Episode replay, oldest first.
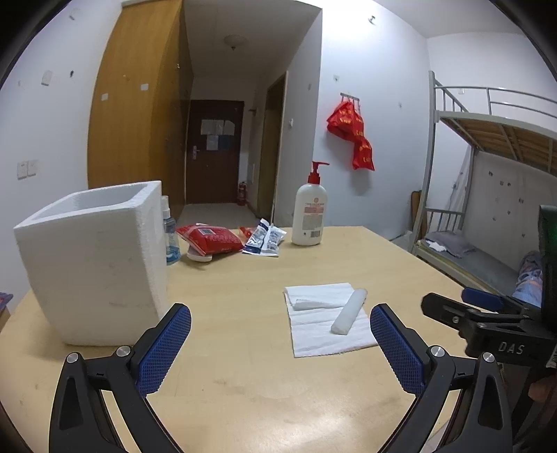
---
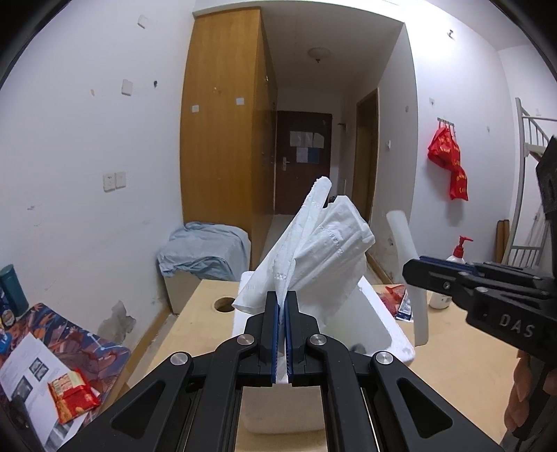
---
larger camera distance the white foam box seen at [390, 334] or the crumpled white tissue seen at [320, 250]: the white foam box
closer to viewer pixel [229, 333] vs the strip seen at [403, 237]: the strip seen at [403, 237]
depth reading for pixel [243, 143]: 1.45 m
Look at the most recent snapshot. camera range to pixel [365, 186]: 2.82 m
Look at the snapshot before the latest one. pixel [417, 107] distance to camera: 1.70 m
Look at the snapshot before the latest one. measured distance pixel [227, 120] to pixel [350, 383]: 4.26 m
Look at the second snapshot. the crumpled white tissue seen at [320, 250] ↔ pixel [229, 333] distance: 0.34 m
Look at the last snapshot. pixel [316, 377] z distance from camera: 0.07 m
